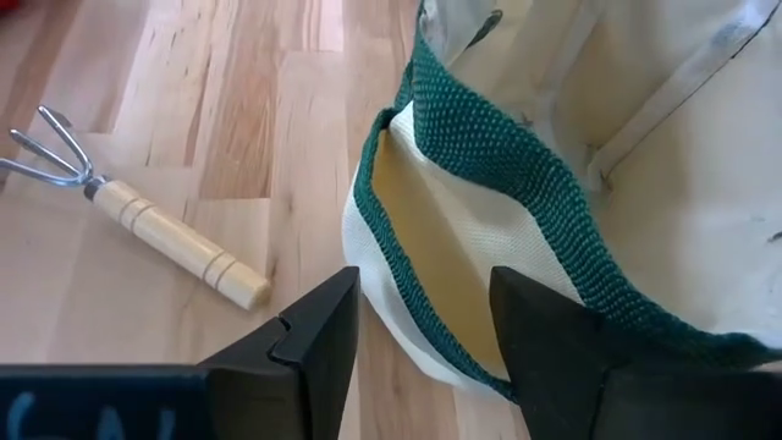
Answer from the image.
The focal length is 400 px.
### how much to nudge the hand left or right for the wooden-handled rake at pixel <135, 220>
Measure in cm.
13.4 centimeters left.

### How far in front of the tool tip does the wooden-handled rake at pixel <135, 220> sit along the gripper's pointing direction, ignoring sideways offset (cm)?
Roughly 8.0 centimeters.

